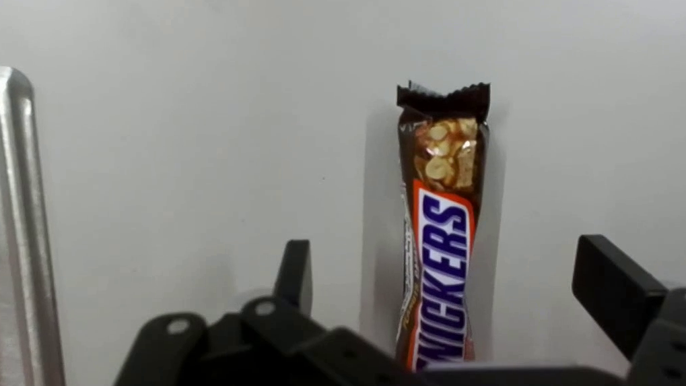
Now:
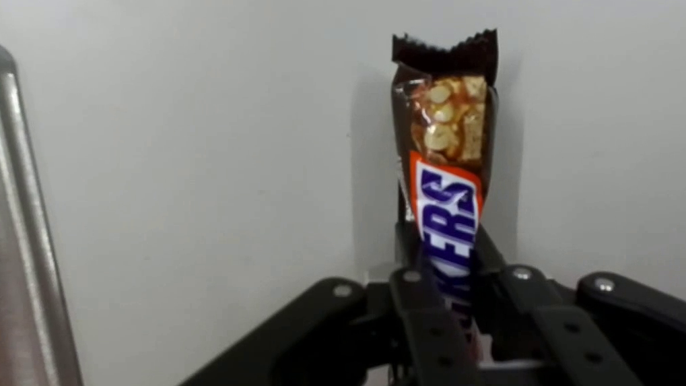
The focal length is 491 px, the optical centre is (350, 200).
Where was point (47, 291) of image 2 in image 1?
[40, 294]
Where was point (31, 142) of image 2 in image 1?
[39, 159]
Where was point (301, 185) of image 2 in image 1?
[281, 219]
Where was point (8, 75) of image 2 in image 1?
[25, 100]
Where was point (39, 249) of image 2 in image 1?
[37, 255]
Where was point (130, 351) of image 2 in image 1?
[112, 352]
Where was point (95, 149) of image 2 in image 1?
[98, 171]
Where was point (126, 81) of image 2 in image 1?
[133, 114]
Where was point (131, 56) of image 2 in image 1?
[139, 93]
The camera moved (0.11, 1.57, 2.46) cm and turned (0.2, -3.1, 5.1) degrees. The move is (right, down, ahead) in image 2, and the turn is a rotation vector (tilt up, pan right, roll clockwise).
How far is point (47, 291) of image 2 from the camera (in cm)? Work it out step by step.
In image 1: (40, 294)
Lens distortion: small
Without the rotation = (40, 294) rotated by (-0.2, 3.1, -5.1) degrees = (85, 318)
Disparity in x = 85 - 47 = 38 px
Pixels from centre = 85 - 350 = -265 px
Depth = (focal length * move right - pixels from centre * move ahead) / disparity = (491 * 0.11 - (-265) * 2.46) / 38 = (54.01 - (-651.9)) / 38 = 705.91 / 38 = 18.6 cm
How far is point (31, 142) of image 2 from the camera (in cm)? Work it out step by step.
In image 1: (39, 159)
Lens distortion: small
Without the rotation = (39, 159) rotated by (-0.2, 3.1, -5.1) degrees = (73, 188)
Disparity in y = 188 - 142 = 46 px
Pixels from centre = 188 - 200 = -12 px
Depth = (focal length * move down - pixels from centre * move ahead) / disparity = (491 * 1.57 - (-12) * 2.46) / 46 = (770.87 - (-29.52)) / 46 = 800.39 / 46 = 17.4 cm
